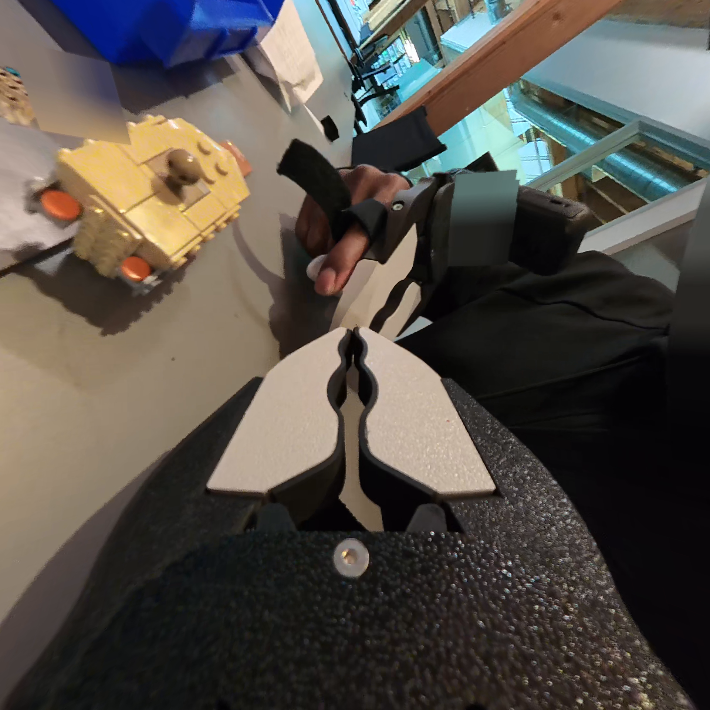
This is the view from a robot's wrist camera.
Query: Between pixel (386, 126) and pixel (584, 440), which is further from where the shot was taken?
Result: Farther: pixel (386, 126)
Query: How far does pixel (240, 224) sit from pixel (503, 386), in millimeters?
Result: Approximately 282 mm.
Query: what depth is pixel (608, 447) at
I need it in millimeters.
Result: I'd estimate 245 mm.
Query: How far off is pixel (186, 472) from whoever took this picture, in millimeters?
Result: Pixel (186, 472) sits about 66 mm away.
